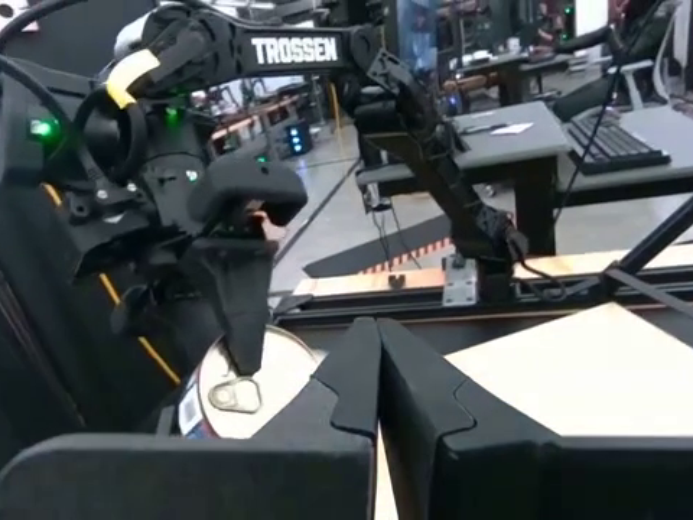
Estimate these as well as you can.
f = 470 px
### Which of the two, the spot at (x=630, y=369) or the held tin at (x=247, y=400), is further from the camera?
the spot at (x=630, y=369)

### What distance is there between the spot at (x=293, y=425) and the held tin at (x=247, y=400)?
20.5 centimeters

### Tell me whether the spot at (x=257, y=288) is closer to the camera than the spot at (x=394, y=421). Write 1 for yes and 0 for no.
0

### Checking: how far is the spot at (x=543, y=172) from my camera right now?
99.9 centimeters

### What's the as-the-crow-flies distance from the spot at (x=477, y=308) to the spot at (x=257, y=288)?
52.2 centimeters

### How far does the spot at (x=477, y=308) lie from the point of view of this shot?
73.3 centimeters

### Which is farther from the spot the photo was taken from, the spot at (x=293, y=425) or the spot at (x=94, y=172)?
the spot at (x=94, y=172)

